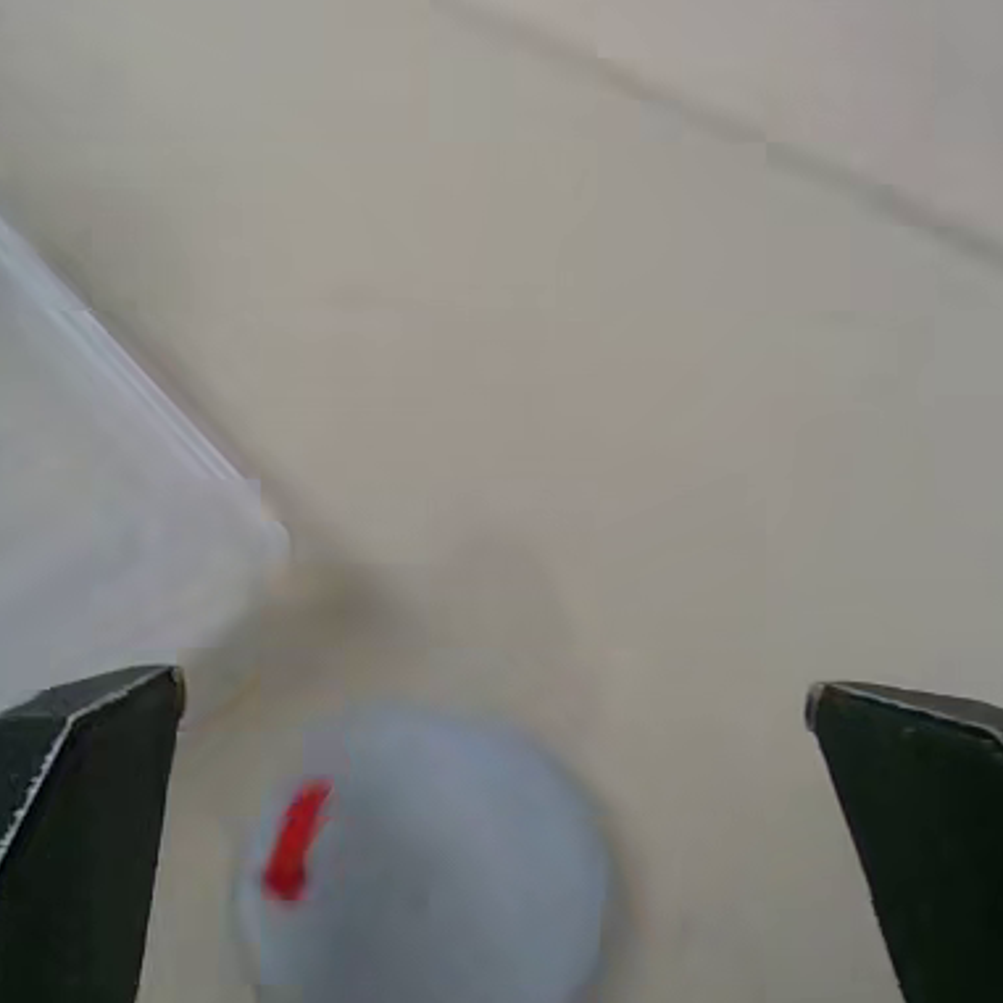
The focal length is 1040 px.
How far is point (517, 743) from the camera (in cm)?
15.8
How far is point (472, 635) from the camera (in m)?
0.169
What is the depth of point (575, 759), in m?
0.156
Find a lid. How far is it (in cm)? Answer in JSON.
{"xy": [425, 888], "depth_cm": 14.2}
